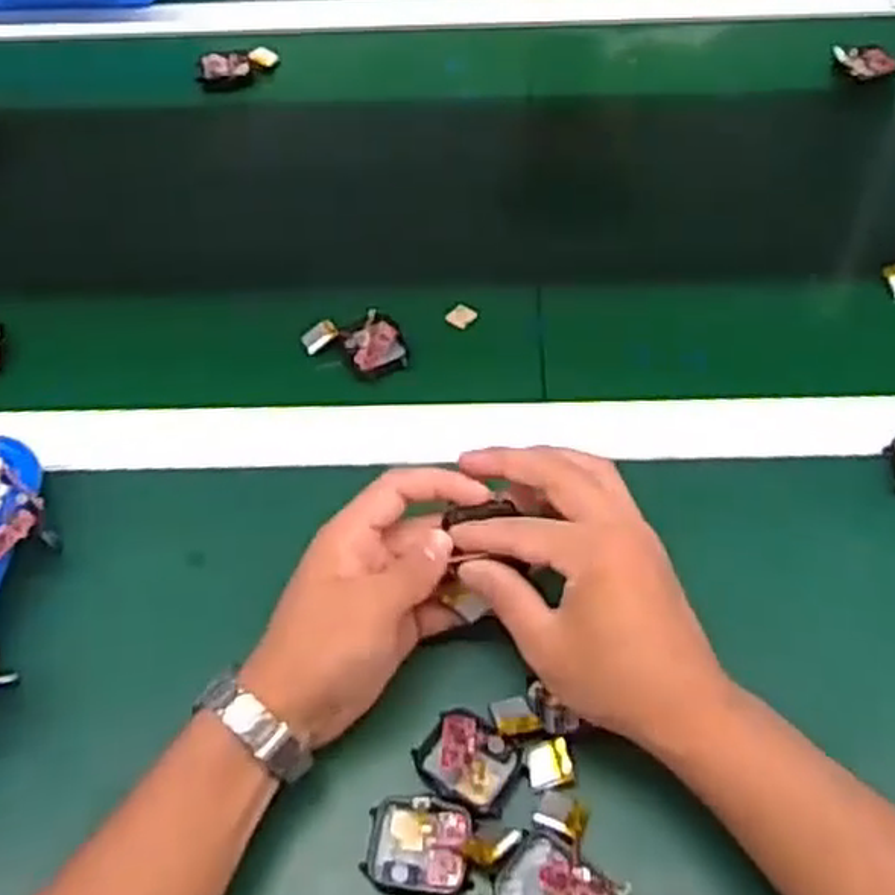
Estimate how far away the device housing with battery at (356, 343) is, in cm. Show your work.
Edge pixels: (301, 344), (407, 344)
Physical size ~ 6.6 cm
Size in pixels = 407 - 301 = 106 px
Focal length ~ 1010 px
Depth = focal length * physical size / size in pixels = 1010 * 6.6 / 106 = 62.9 cm
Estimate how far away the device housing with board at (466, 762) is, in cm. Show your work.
Edge pixels: (425, 739), (510, 788)
Physical size ~ 4.5 cm
Size in pixels = sqrt((510 - 425)**2 + (788 - 739)**2) = 98 px
Depth = focal length * physical size / size in pixels = 1010 * 4.5 / 98 = 46.4 cm
